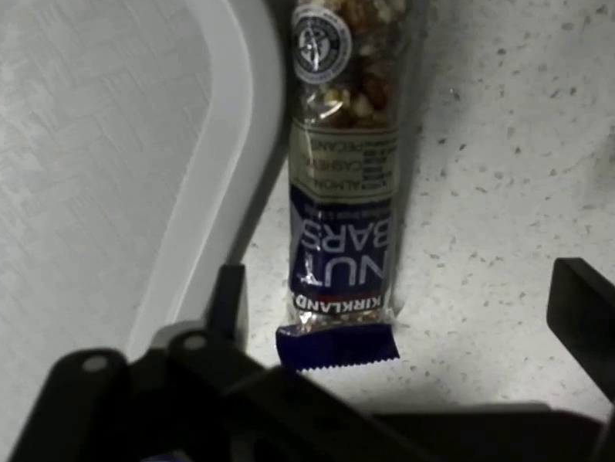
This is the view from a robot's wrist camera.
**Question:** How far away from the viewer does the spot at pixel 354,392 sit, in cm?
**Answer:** 24.2 cm.

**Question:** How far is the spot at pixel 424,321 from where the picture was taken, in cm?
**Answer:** 22.4 cm.

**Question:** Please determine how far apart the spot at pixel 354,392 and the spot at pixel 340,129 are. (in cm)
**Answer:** 12.8 cm.

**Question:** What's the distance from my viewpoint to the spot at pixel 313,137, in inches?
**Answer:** 6.4 in.

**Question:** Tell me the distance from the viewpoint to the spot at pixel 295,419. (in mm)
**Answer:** 84 mm.

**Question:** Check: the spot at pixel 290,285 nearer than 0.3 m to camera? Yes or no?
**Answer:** Yes.

